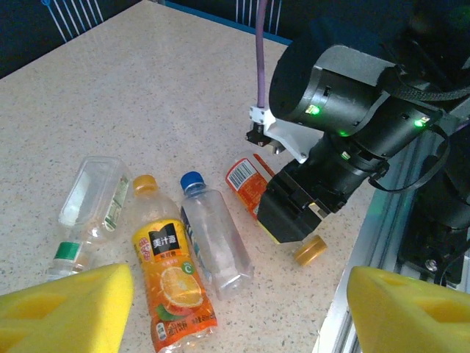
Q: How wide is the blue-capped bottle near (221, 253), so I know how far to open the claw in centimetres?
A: 5.1 centimetres
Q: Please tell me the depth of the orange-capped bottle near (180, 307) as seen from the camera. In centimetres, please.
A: 26.7 centimetres
